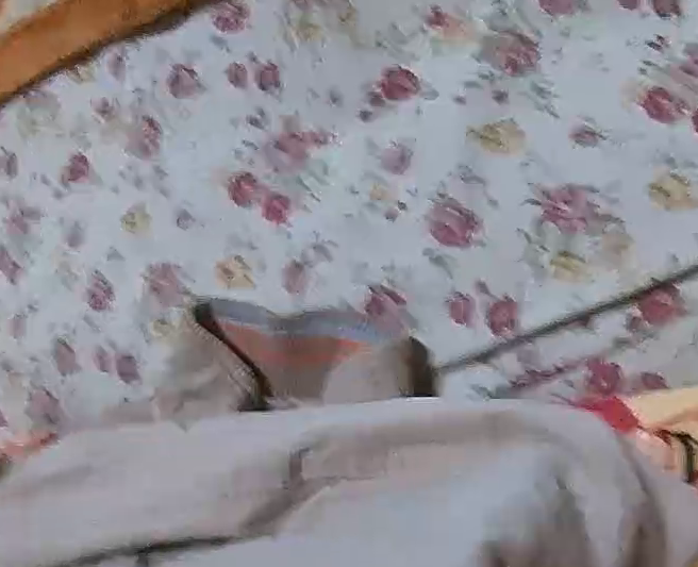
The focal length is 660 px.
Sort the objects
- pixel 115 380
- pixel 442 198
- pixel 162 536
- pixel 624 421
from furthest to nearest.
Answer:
pixel 115 380, pixel 442 198, pixel 624 421, pixel 162 536

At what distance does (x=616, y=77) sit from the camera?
1.185ft

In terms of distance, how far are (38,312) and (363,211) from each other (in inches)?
11.26

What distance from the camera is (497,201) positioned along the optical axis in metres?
0.368

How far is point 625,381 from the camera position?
338 millimetres

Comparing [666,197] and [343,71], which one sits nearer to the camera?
[666,197]

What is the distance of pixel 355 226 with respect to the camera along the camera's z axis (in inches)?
15.66

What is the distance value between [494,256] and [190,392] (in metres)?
0.199

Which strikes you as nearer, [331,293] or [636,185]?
[636,185]

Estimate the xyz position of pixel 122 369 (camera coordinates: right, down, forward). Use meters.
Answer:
(-0.165, 0.053, 0.458)

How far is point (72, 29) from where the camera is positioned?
0.480m

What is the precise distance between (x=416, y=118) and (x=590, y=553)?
11.21 inches

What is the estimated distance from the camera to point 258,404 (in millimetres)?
399

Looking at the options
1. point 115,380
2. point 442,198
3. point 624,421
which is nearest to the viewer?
point 624,421

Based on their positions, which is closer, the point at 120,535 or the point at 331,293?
the point at 120,535

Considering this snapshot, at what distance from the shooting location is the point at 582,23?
1.234 feet

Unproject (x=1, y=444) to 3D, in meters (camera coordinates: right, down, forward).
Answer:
(-0.316, 0.117, 0.522)

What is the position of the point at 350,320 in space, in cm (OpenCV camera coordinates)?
(0.1, 2.1, 38.1)

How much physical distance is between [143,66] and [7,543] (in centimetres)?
34.4

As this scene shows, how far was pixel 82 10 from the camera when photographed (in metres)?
0.473

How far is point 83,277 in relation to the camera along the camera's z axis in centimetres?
48.3

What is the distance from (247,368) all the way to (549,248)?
18.9cm

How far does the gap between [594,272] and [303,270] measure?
17.0 cm
